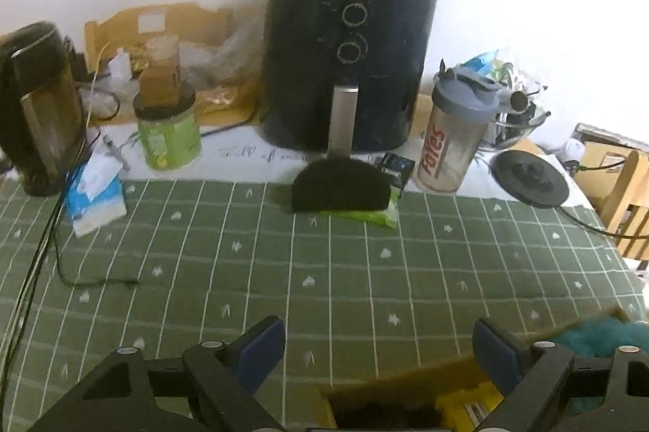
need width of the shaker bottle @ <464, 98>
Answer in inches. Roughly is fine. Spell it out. Three inches
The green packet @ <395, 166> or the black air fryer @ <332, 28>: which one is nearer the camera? The black air fryer
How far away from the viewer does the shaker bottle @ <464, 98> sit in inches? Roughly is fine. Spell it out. Eighteen inches
